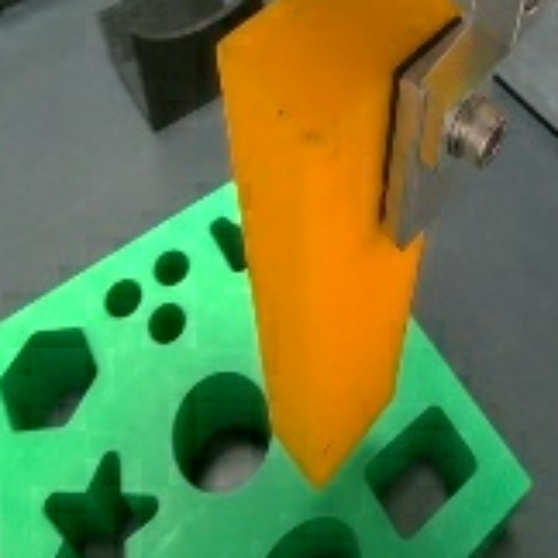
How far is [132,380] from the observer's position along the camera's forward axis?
0.30m

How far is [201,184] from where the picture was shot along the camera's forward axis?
0.45 meters

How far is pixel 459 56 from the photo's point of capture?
0.12m

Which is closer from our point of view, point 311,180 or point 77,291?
point 311,180

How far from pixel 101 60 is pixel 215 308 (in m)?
0.30

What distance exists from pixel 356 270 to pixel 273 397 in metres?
0.07

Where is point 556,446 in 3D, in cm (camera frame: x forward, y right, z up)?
(32.2, 17.3, -7.8)

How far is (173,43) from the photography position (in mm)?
443

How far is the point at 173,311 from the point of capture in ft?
1.09

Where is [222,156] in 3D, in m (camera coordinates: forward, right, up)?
(0.459, -0.047, 0.077)

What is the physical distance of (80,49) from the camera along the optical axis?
1.775ft

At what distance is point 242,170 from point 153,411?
17.7cm

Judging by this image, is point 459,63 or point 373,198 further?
point 373,198

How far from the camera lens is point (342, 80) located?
121 millimetres

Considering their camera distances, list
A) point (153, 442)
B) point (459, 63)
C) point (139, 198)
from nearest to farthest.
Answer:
point (459, 63)
point (153, 442)
point (139, 198)

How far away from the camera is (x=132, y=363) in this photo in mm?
310

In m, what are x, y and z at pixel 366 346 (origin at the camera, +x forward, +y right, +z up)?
(0.185, 0.031, -0.017)

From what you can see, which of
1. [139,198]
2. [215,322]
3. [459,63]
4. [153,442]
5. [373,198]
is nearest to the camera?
[459,63]

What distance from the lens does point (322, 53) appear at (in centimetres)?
12.4

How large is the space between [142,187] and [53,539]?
234 millimetres

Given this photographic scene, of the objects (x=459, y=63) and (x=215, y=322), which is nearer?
(x=459, y=63)

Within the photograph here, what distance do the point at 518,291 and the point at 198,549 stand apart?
25.9 centimetres

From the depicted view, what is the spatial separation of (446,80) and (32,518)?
9.90 inches
